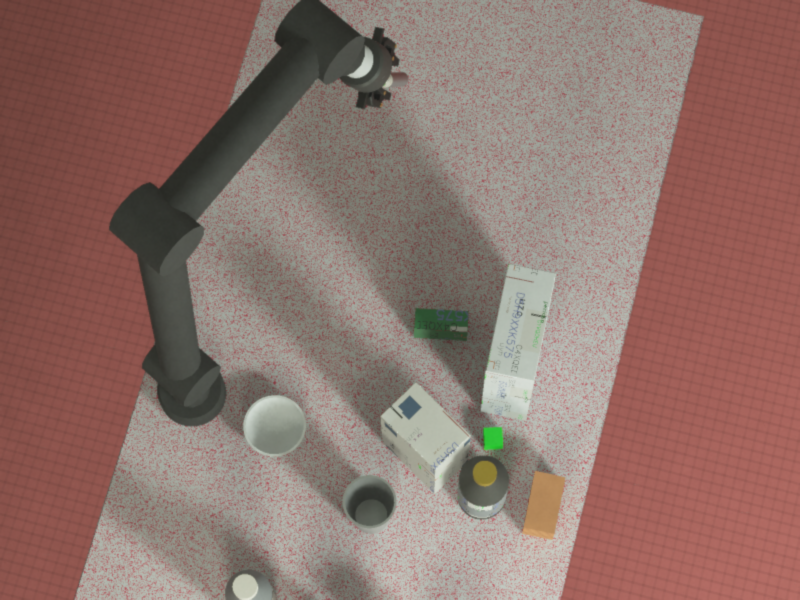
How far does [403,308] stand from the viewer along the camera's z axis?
2790 mm

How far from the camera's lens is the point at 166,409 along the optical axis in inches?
106.98

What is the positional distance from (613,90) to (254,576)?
0.866 m

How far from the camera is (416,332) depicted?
108.29 inches

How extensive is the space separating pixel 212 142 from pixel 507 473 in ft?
2.179

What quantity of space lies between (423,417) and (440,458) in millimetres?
57

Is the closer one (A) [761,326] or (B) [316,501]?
(B) [316,501]

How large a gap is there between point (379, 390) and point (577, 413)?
268 mm

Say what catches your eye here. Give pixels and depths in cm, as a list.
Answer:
- bottle (482,487): 258.5 cm

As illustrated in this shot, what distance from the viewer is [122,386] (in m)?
3.651

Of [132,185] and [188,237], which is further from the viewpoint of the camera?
[132,185]

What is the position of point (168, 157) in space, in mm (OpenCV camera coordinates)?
(-427, -263, 3776)

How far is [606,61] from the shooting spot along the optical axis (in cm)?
289.2

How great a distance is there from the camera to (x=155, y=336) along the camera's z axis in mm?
2462

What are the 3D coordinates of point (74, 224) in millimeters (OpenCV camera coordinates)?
(-595, -138, 3740)

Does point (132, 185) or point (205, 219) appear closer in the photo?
point (205, 219)

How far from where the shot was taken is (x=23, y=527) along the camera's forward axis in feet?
11.744

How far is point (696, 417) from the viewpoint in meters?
3.625
